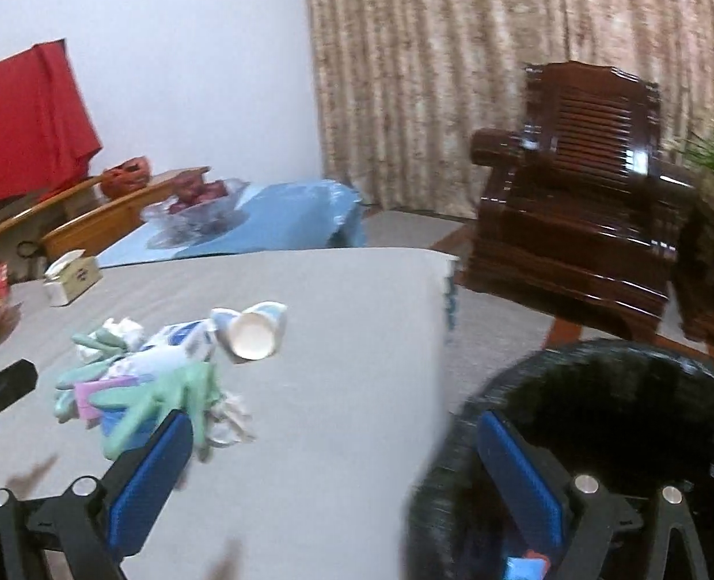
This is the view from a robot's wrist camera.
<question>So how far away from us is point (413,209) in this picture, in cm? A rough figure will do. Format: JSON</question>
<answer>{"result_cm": 235}</answer>
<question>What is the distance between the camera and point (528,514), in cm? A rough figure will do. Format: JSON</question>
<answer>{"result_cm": 7}</answer>
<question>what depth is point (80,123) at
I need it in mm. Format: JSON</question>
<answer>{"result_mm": 985}</answer>
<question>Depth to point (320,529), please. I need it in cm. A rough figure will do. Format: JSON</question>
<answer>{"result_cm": 19}</answer>
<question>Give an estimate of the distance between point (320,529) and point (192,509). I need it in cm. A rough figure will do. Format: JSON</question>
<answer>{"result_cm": 10}</answer>
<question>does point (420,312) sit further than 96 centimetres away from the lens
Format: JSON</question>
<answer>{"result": false}</answer>
